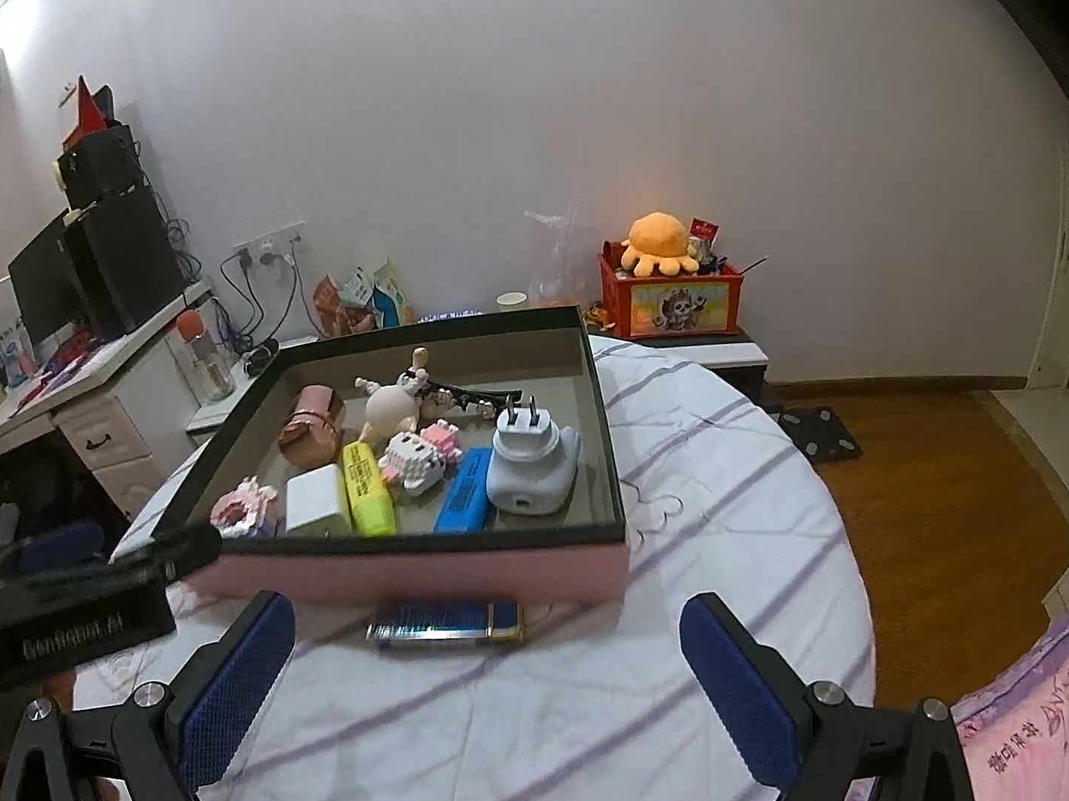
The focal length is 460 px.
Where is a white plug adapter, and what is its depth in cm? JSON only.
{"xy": [531, 458], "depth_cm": 25.0}
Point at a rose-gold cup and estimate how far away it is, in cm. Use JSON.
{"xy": [313, 424], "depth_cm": 32.0}
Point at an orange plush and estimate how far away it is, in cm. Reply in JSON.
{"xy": [657, 239], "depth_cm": 91.8}
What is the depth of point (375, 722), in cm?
19.5
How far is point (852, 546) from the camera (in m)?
0.928
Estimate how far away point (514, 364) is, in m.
0.393
